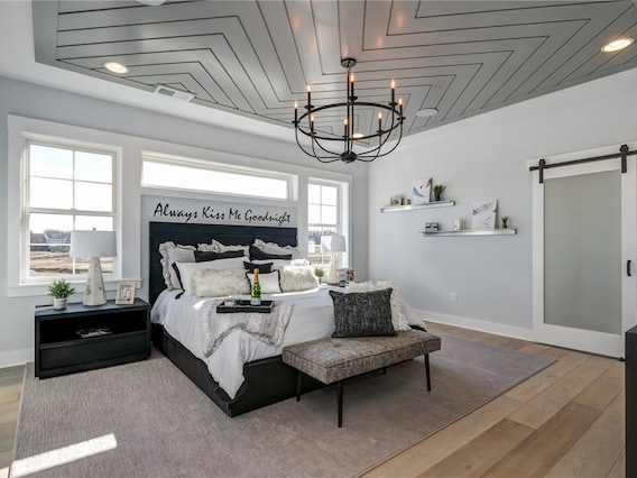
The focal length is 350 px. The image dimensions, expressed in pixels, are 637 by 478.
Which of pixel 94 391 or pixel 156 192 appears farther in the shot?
pixel 156 192

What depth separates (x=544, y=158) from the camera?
4.34 meters

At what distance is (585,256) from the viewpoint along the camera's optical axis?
406 cm

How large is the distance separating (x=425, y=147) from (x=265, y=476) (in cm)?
506

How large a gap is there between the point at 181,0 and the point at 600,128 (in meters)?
4.36

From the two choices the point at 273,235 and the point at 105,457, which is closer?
the point at 105,457

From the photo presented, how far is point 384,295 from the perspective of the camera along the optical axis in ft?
9.76

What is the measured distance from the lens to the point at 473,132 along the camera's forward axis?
5.00m

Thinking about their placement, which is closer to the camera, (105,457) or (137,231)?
(105,457)

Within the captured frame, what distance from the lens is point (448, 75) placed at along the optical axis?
125 inches

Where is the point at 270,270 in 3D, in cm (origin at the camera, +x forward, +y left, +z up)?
(397, 55, -37)

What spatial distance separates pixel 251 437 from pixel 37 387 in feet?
6.47

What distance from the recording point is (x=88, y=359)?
10.3 feet

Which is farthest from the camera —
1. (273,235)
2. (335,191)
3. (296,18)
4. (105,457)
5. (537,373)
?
(335,191)

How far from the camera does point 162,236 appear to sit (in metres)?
4.12

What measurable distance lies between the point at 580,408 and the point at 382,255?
3809 millimetres

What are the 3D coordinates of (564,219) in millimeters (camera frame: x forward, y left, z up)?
(4207, -2873, 229)

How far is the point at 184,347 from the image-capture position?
3023mm

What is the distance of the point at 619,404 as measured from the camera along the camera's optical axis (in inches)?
108

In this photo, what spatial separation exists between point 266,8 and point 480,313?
14.8ft

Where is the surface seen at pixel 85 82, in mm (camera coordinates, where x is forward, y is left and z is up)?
(3336, 2296, 1541)

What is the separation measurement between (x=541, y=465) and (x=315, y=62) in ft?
10.1

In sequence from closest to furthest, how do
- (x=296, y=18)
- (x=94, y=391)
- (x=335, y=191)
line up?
(x=296, y=18)
(x=94, y=391)
(x=335, y=191)
